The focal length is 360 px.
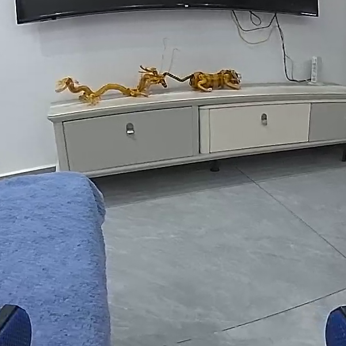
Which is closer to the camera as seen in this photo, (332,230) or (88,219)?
(88,219)

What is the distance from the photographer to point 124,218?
137.9cm

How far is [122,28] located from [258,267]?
4.063ft

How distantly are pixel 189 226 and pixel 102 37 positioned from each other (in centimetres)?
98.1

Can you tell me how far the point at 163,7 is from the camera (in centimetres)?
156.5

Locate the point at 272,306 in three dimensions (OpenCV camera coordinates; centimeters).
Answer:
(27.3, 36.1, 89.1)

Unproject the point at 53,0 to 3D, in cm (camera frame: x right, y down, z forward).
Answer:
(-53.3, -78.6, 139.4)

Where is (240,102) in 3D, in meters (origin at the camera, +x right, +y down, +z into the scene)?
(0.308, -0.327, 1.594)

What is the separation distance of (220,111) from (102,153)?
1.825 feet

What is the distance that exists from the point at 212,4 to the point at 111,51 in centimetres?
54.7

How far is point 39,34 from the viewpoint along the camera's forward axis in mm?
1494

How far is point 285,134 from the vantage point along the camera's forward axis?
1.721m

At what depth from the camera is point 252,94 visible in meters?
1.621

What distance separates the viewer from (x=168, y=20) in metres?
1.640

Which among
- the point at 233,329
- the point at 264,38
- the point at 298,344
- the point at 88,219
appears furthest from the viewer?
the point at 264,38

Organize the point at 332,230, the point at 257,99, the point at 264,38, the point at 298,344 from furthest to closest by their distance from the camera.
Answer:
the point at 264,38, the point at 257,99, the point at 332,230, the point at 298,344

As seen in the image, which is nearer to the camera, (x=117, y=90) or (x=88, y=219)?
(x=88, y=219)

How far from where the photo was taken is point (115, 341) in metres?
0.801

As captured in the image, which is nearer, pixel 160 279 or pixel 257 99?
pixel 160 279

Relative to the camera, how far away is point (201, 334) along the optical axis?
814mm

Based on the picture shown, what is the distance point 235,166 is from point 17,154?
1134 millimetres

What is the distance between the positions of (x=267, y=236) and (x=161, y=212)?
0.438 metres

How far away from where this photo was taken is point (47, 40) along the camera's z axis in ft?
4.983
